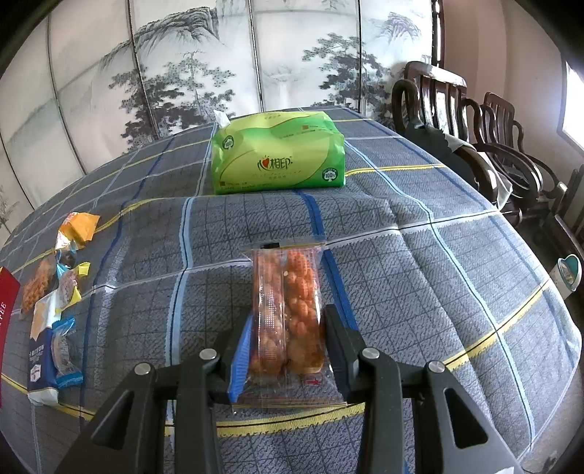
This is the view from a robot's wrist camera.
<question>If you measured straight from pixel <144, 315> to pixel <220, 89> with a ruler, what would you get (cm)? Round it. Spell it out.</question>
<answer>Ninety-nine centimetres</answer>
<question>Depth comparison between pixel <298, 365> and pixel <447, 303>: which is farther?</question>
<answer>Pixel <447, 303></answer>
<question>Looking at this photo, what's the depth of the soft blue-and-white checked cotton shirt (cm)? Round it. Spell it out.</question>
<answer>Not in the image</answer>
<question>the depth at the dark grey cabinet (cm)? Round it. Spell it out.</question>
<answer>No dark grey cabinet in view</answer>
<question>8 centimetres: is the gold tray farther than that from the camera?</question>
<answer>No gold tray visible</answer>
